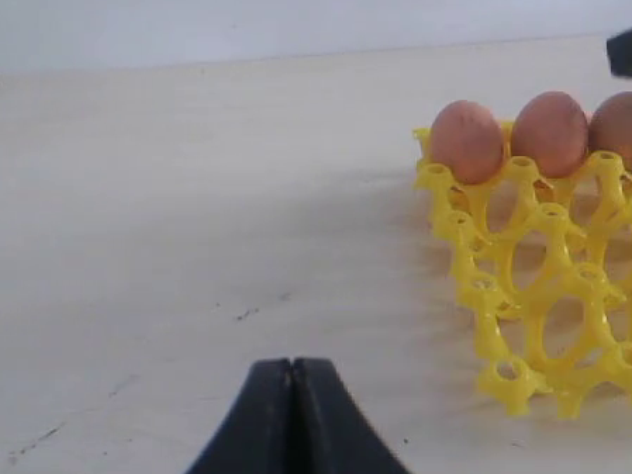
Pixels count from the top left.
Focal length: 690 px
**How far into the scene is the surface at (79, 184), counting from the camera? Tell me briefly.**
It's about 492 millimetres away.

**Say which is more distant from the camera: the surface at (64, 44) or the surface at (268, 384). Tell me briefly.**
The surface at (64, 44).

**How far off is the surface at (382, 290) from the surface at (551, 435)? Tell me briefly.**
Roughly 120 millimetres.

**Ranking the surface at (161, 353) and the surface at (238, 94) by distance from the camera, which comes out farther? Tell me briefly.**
The surface at (238, 94) is farther.

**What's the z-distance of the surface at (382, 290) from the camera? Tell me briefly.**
Depth: 395 millimetres.

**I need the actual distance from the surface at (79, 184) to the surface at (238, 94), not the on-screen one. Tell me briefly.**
Around 178 millimetres.

